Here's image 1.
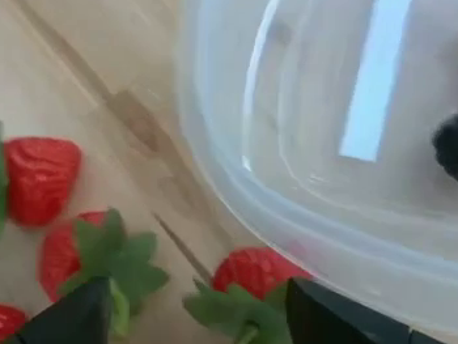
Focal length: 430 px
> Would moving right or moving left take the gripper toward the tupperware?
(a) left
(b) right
(b)
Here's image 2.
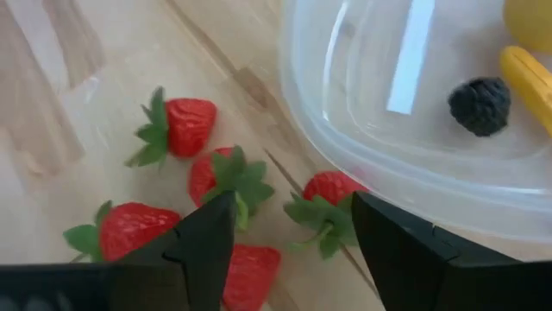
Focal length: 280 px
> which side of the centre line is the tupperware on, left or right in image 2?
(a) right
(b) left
(a)
